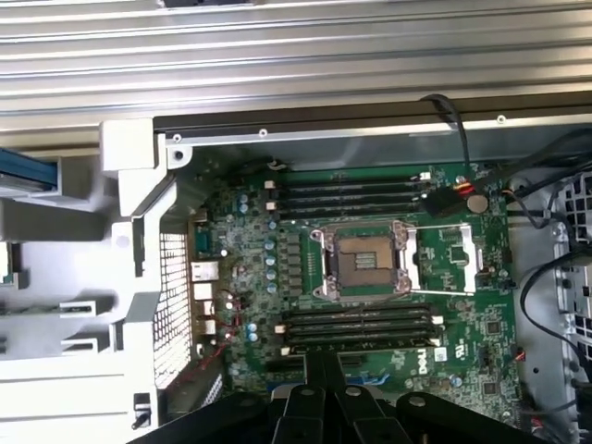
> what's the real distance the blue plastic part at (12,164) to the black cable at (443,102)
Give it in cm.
32.4
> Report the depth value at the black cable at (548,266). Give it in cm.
35.5
